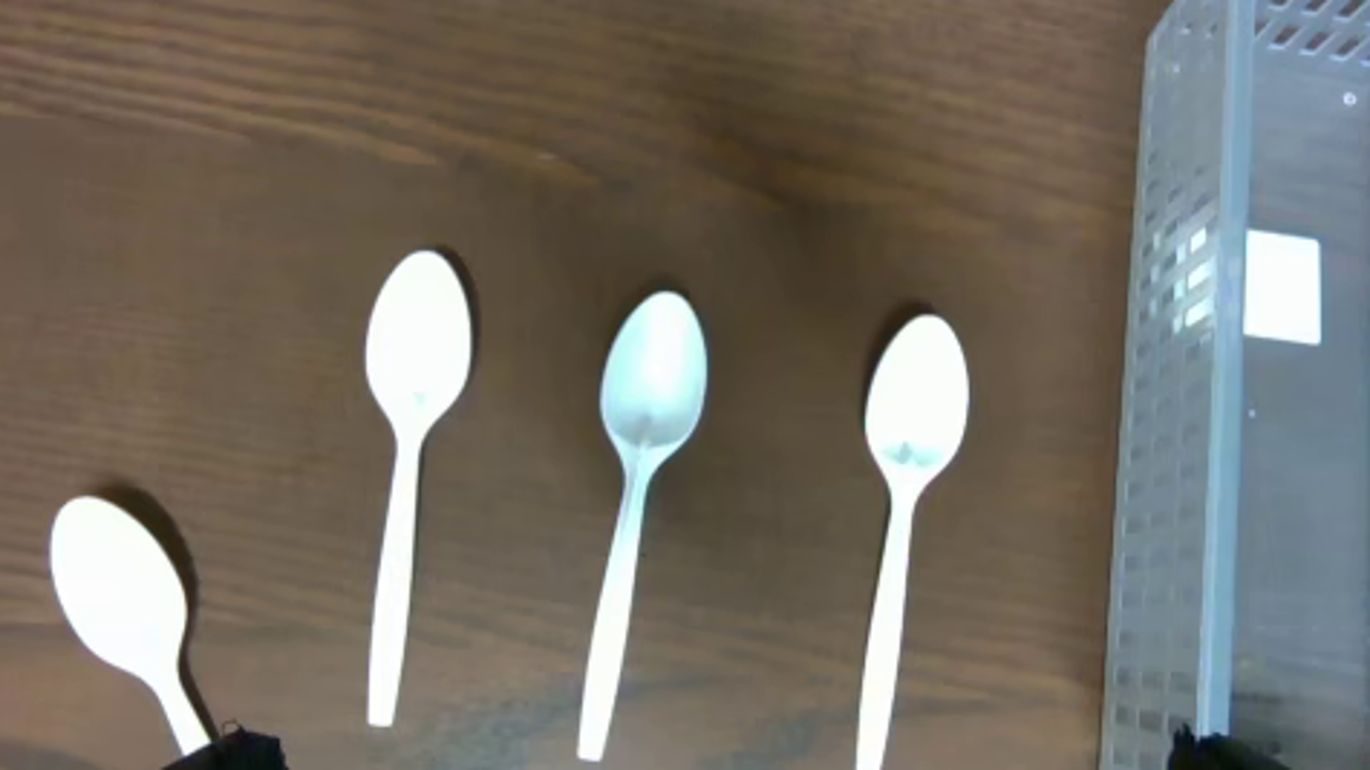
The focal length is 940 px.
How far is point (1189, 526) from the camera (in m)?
0.291
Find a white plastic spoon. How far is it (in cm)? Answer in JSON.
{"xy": [921, 379], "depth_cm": 34.6}
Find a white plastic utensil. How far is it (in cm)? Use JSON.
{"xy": [650, 399], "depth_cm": 33.9}
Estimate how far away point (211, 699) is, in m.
0.323
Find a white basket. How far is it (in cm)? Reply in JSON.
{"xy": [1368, 572], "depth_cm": 35.5}
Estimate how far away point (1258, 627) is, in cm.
34.9
